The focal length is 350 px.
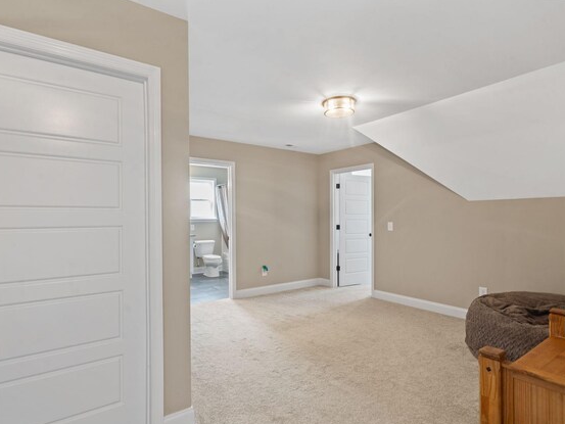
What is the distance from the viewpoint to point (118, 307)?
69.7 inches

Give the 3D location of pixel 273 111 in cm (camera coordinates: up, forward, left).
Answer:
(104, 362, 10)

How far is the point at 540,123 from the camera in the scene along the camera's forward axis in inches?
111

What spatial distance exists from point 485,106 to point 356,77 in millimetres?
1151

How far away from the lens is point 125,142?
179 cm

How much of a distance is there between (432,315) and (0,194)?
4.30 meters

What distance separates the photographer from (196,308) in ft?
14.8

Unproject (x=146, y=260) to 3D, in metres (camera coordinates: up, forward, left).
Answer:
(-0.26, 1.85, 0.74)

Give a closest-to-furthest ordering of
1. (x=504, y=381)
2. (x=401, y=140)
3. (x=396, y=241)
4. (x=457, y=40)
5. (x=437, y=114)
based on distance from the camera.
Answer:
(x=504, y=381), (x=457, y=40), (x=437, y=114), (x=401, y=140), (x=396, y=241)

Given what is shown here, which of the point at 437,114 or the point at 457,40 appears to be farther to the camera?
the point at 437,114

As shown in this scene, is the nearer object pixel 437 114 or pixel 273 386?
pixel 273 386

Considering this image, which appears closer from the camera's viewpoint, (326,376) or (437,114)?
(326,376)

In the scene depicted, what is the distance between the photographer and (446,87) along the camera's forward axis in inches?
114

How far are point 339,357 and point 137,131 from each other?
2.38m

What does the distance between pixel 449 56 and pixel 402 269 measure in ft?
9.92

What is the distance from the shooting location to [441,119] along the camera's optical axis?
11.0 ft

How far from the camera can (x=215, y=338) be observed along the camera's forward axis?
3401mm

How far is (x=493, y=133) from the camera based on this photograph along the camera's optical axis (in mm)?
3127

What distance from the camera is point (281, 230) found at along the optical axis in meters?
5.50

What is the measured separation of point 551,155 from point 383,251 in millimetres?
2371

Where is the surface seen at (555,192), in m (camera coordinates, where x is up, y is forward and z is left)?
(0.18, 3.41, -2.57)

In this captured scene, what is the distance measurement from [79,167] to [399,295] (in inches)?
168

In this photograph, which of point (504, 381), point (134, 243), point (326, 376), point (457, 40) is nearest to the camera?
point (504, 381)
